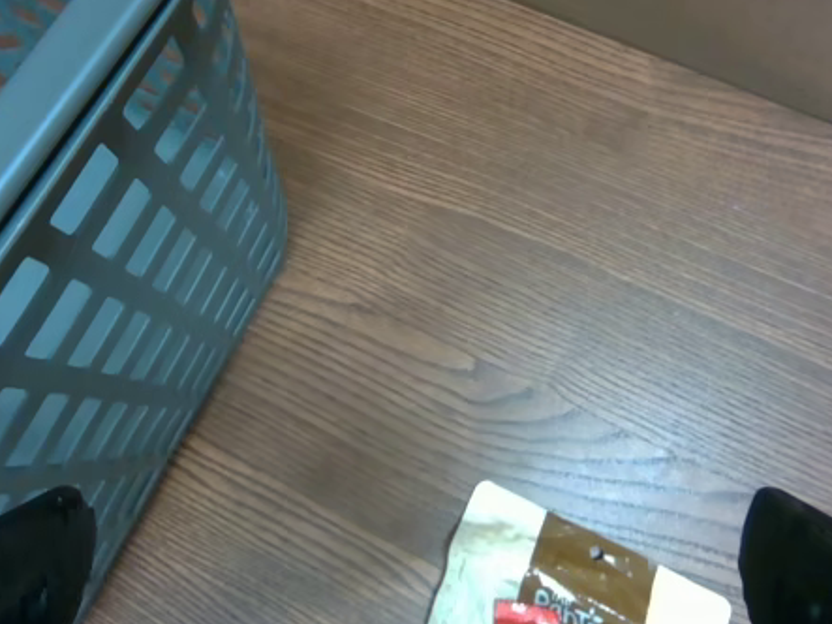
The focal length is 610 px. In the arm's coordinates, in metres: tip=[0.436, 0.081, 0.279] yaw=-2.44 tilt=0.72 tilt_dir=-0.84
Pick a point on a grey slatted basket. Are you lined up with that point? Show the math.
Grey slatted basket: at (42, 312)
Where the gripper would land if lowered vertically: (418, 488)
Gap right in the picture ≈ -0.109 m
Gap up in the picture ≈ 0.051 m
Picture right, in the arm's axes = (cos(yaw), sin(yaw)) = (cos(-2.44), sin(-2.44)) = (-0.764, -0.645)
Picture up, in the arm's axes = (-sin(yaw), cos(yaw)) = (0.645, -0.764)
Move = gap right × picture right + gap up × picture up = -0.109 × (-0.764, -0.645) + 0.051 × (0.645, -0.764) = (0.116, 0.031) m
Target = tip + move = (0.436, 0.081) + (0.116, 0.031) = (0.552, 0.112) m
Length of the move = √(0.116² + 0.031²) = 0.120 m
Lined up (within 0.02 m)? 0.120 ≥ 0.02, so no
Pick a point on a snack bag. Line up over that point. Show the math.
Snack bag: at (526, 559)
Where the gripper would land if lowered vertically: (418, 488)
Gap right in the picture ≈ 0.063 m
Gap up in the picture ≈ -0.039 m
Picture right, in the arm's axes = (cos(yaw), sin(yaw)) = (cos(-2.44), sin(-2.44)) = (-0.764, -0.645)
Picture up, in the arm's axes = (-sin(yaw), cos(yaw)) = (0.645, -0.764)
Move = gap right × picture right + gap up × picture up = 0.063 × (-0.764, -0.645) + (-0.039) × (0.645, -0.764) = (-0.073, -0.011) m
Target = tip + move = (0.436, 0.081) + (-0.073, -0.011) = (0.363, 0.070) m
Length of the move = √((-0.073)² + (-0.011)²) = 0.074 m
Lined up already (within 0.02 m)? 0.074 ≥ 0.02, so no
